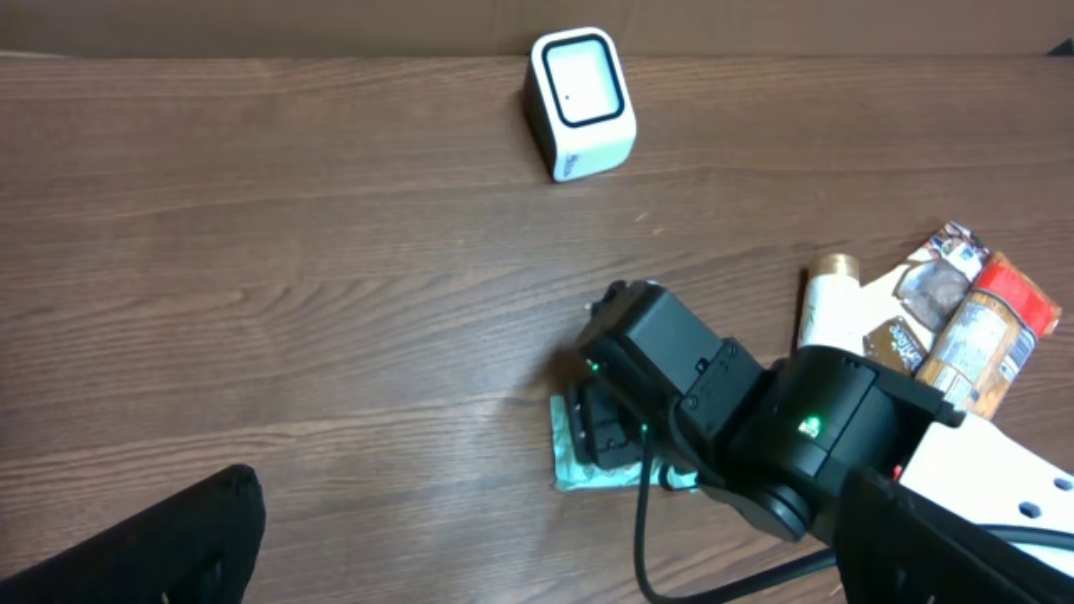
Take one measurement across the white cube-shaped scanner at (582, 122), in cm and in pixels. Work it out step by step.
Physical span ≈ 13.9 cm
Edges: (557, 33), (597, 172)
Apparent span = √((597 - 557)² + (172 - 33)²) = 145 px
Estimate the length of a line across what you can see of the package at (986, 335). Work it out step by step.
Physical span ≈ 8.4 cm
Edges: (955, 314), (1027, 362)
Apparent span = √((1027 - 955)² + (362 - 314)²) = 87 px
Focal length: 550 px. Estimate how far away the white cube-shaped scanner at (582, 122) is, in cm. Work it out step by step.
Depth = focal length · physical span / apparent span = 550 · 13.9 / 145 = 52.7 cm
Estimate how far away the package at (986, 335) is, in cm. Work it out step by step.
Depth = focal length · physical span / apparent span = 550 · 8.4 / 87 = 53.1 cm
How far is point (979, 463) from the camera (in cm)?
21.7
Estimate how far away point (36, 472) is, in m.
0.421
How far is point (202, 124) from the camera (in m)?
0.530
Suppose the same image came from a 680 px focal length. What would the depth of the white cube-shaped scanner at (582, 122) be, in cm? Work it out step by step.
Depth = focal length · physical span / apparent span = 680 · 13.9 / 145 = 65.2 cm
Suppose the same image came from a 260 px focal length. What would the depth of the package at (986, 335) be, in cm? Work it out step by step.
Depth = focal length · physical span / apparent span = 260 · 8.4 / 87 = 25.1 cm
